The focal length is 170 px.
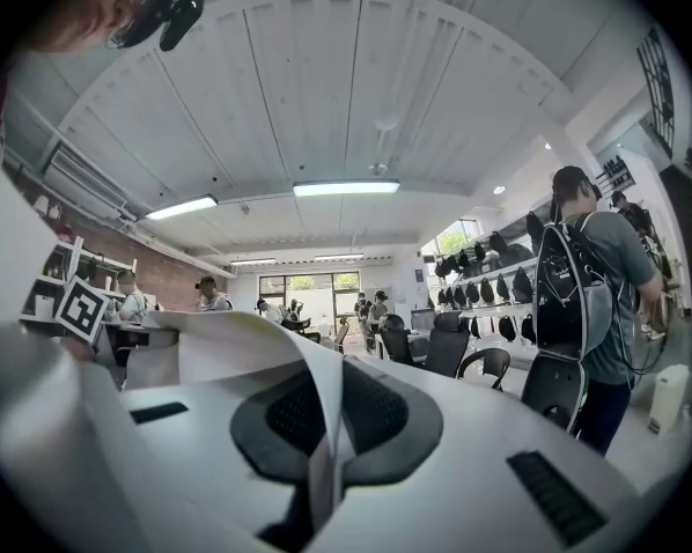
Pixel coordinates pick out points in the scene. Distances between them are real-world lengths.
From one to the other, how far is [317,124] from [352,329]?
4655mm

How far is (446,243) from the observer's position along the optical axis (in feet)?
19.347

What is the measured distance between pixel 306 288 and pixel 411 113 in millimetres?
4491

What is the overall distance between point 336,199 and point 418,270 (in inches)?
147.17

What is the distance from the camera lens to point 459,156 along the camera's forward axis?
1643 mm

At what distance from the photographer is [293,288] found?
486.2cm

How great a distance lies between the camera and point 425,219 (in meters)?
3.160

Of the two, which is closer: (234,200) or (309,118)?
(309,118)

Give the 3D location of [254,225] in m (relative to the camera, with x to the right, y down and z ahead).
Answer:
(-1.701, -0.946, 2.929)

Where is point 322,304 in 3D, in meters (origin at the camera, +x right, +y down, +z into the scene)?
(-0.670, 0.803, 4.869)

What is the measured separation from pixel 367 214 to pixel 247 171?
1.996 metres

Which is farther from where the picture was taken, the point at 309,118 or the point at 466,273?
the point at 466,273

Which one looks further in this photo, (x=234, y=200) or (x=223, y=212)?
(x=223, y=212)

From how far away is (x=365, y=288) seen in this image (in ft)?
16.422

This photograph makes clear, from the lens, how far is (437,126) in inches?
50.63

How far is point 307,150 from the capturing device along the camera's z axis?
1.577 meters

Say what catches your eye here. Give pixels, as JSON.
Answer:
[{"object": "tablecloth", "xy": [241, 340]}, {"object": "backpack", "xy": [594, 306]}]

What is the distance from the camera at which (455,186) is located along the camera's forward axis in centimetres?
215.7
